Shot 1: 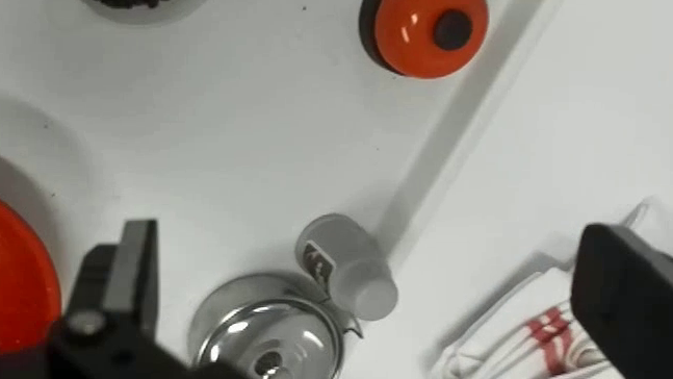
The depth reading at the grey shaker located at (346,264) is 0.450 metres.
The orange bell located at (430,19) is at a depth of 0.413 metres.
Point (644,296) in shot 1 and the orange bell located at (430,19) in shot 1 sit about 0.291 metres from each other.
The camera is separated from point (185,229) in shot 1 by 0.458 metres.
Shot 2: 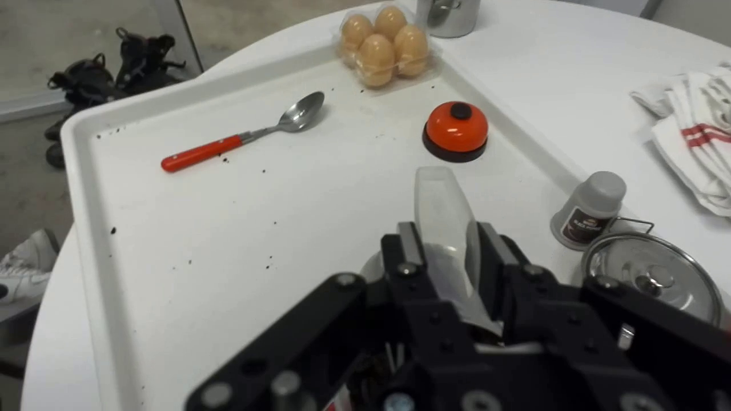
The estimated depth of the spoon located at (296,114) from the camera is 0.478 metres.
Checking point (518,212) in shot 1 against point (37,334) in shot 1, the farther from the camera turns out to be point (518,212) in shot 1.
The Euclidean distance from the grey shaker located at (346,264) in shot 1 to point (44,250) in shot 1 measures 0.172 metres.
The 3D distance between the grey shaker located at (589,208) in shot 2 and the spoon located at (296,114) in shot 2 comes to 0.314 metres.
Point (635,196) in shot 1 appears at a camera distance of 0.584 metres.
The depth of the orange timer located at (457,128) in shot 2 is 0.431 metres.
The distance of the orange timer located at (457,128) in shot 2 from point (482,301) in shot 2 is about 0.310 metres.
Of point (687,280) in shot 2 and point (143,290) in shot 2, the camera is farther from point (143,290) in shot 2.
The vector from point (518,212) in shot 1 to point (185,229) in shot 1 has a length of 0.233 metres.
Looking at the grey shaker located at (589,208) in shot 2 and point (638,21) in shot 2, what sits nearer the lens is the grey shaker located at (589,208) in shot 2.
